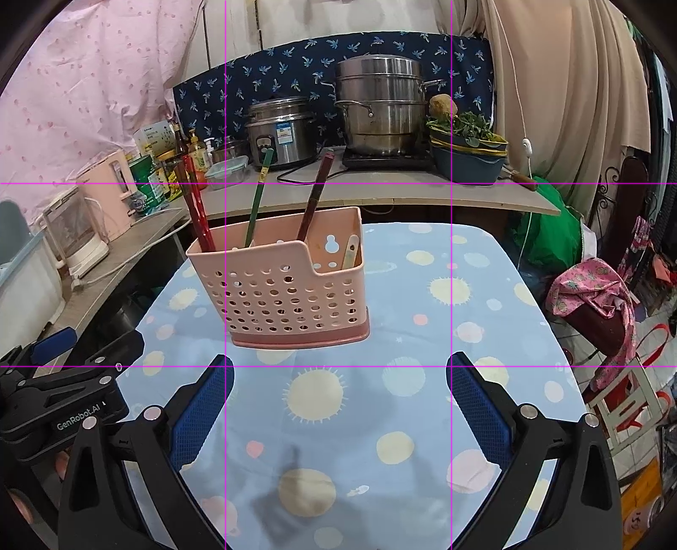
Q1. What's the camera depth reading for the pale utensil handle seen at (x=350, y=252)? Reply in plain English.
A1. It's 293 millimeters away.

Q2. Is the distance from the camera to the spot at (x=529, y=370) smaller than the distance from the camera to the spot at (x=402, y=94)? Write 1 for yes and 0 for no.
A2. 1

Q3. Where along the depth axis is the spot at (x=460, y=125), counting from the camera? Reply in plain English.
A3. 540 millimeters, roughly.

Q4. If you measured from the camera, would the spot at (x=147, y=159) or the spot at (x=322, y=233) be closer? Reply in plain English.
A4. The spot at (x=322, y=233), I think.

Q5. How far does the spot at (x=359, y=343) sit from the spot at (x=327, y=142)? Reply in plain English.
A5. ~1025 millimeters

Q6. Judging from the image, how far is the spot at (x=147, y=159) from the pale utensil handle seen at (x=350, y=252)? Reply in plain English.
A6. Close to 828 millimeters.

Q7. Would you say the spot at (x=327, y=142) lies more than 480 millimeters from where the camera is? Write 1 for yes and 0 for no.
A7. 1

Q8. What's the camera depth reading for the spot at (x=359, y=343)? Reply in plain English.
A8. Close to 310 millimeters.

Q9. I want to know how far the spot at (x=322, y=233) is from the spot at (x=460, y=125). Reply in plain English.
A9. Roughly 548 millimeters in a straight line.

